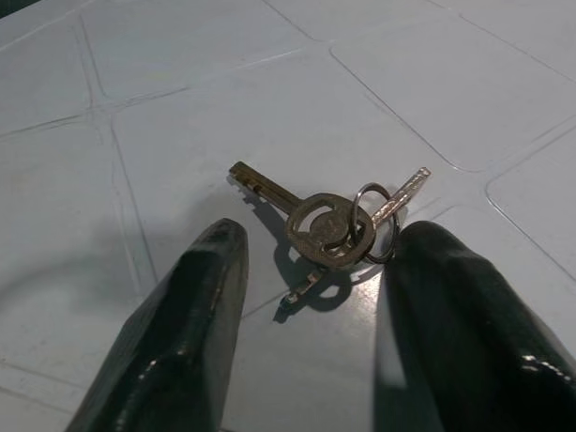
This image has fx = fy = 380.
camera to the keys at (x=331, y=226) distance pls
roughly 102 mm
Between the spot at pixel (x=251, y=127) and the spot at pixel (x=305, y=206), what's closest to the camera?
the spot at pixel (x=305, y=206)
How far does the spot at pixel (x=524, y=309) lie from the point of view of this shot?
roughly 64 mm
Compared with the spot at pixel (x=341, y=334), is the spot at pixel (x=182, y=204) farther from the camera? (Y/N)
Y
